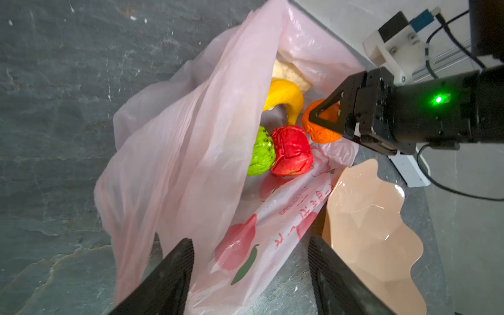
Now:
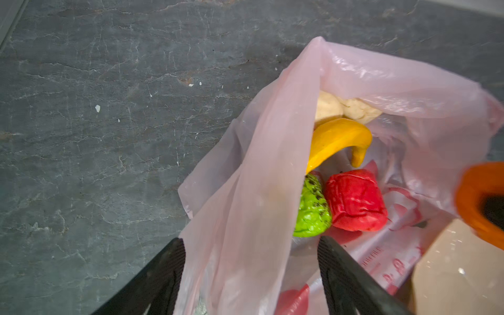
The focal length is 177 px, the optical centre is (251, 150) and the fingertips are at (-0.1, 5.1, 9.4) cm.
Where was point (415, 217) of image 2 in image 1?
[327, 168]
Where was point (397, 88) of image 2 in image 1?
[324, 58]
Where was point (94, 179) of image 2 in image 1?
out of view
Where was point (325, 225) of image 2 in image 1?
[271, 160]
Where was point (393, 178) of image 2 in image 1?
[313, 145]
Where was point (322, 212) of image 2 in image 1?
[270, 147]
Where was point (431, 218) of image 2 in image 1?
[336, 168]
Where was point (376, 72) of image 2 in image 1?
[313, 37]
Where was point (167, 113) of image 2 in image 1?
[97, 38]
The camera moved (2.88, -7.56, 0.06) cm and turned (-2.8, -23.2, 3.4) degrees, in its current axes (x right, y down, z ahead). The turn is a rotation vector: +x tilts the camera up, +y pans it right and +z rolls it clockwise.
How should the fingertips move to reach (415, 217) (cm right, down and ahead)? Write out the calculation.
Match in image 1: (327, 168)
Lens distortion: small
Corrected for the turn = (327, 168) rotated by (2.8, 23.2, -3.4) degrees = (438, 155)
Shift in y = 155 − 217 = -62 px
Pixels from centre = 155 − 150 = 5 px
Depth = (focal length × move down − pixels from centre × move ahead) ÷ shift = (177 × (-7.56) − 5 × 0.06) ÷ (-62) = (-1338.12 − 0.3) ÷ (-62) = -1338.42 ÷ (-62) = 21.6 cm
Right of the camera ≈ 20.1 cm
Down from the camera ≈ 7.8 cm
From the fingertips = (right, down, depth) − fingertips = (20.1, 7.8, 21.6) − (-0.1, 5.1, 9.4) = (20.2, 2.7, 12.2) cm
Is that point where the fingertips would close? no
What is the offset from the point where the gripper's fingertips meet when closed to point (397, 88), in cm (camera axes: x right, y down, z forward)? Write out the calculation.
Match in image 1: (324, 58)
Lens distortion: small
Corrected for the turn = (324, 58) rotated by (2.8, 23.2, -3.4) degrees = (428, 6)
Shift in y = 6 − 88 = -82 px
Pixels from centre = 6 − 150 = -144 px
Depth = (focal length × move down − pixels from centre × move ahead) ÷ shift = (177 × (-7.56) − (-144) × 0.06) ÷ (-82) = (-1338.12 − (-8.64)) ÷ (-82) = -1329.48 ÷ (-82) = 16.2 cm
Right of the camera ≈ 13.4 cm
Down from the camera ≈ -5.3 cm
From the fingertips = (right, down, depth) − fingertips = (13.4, -5.3, 16.2) − (-0.1, 5.1, 9.4) = (13.5, -10.4, 6.8) cm
Is that point where the fingertips would close? no
